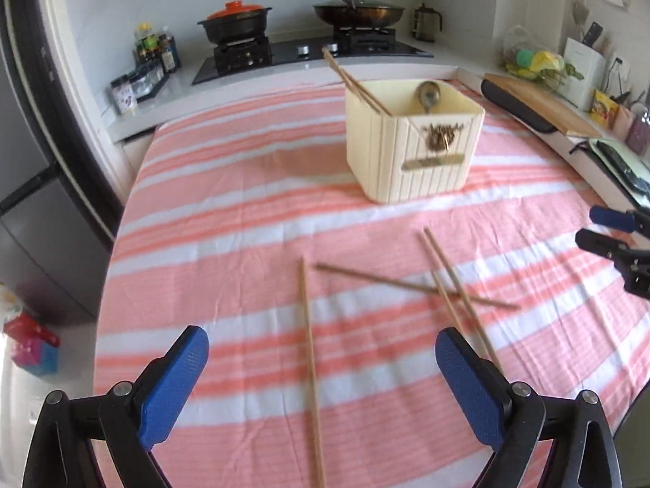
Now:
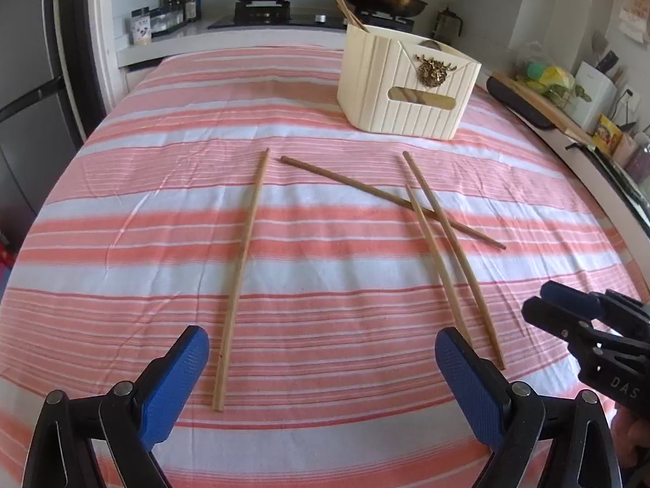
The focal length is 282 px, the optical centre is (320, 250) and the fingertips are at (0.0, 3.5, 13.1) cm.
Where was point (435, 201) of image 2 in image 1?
[456, 279]
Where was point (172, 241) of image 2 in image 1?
[247, 370]
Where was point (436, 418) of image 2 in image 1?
[471, 462]
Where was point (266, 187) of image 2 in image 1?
[313, 302]
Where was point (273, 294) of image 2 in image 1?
[344, 404]
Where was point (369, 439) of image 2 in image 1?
[425, 486]
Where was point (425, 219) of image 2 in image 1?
[450, 302]
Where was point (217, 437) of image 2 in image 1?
out of view
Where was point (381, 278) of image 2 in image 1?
[421, 370]
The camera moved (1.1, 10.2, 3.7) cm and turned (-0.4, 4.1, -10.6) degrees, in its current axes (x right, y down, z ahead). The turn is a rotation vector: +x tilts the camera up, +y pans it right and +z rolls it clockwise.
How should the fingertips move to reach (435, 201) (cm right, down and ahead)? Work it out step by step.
Same point in image 1: (456, 279)
Lens distortion: too large to triangulate
Estimated depth ≈ 24.6 cm
Right of the camera ≈ 10.7 cm
Down from the camera ≈ -4.5 cm
Offset = (right, down, depth) − fingertips = (10.7, -4.5, 24.6) − (0.0, 3.5, 13.1) = (10.7, -8.0, 11.5) cm
Between the fingers? no
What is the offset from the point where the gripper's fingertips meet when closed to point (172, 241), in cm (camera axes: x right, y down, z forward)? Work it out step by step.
Same point in image 1: (247, 370)
Lens distortion: too large to triangulate
Estimated depth ≈ 19.4 cm
Right of the camera ≈ -11.4 cm
Down from the camera ≈ -0.7 cm
Offset = (right, down, depth) − fingertips = (-11.4, -0.7, 19.4) − (0.0, 3.5, 13.1) = (-11.4, -4.2, 6.3) cm
Between the fingers? no
